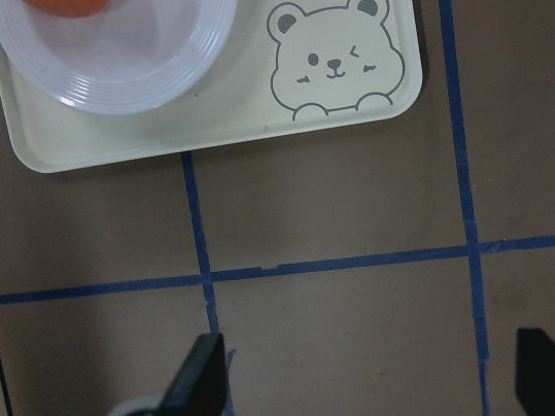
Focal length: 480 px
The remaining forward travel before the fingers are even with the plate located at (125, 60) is 0.289m.
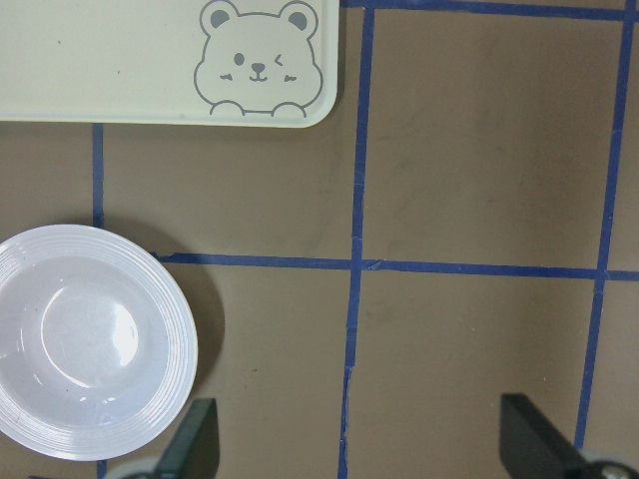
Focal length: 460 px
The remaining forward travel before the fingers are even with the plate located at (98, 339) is 0.280m.
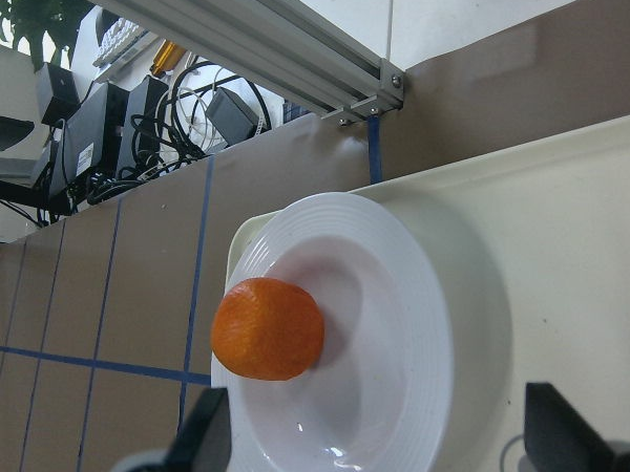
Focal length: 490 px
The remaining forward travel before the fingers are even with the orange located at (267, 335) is 0.151m.
